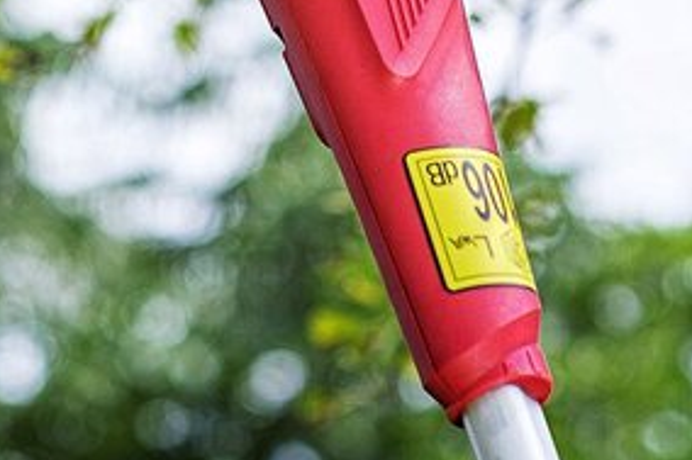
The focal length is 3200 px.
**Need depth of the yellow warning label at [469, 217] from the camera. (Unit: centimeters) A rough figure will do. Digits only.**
120

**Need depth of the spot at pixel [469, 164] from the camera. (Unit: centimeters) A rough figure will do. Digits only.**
121

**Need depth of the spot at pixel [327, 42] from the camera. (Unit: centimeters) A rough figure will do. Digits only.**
122

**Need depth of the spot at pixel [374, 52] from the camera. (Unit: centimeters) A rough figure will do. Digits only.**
122

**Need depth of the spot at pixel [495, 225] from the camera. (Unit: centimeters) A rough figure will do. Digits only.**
120

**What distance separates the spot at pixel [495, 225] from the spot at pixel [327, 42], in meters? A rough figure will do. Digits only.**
0.09

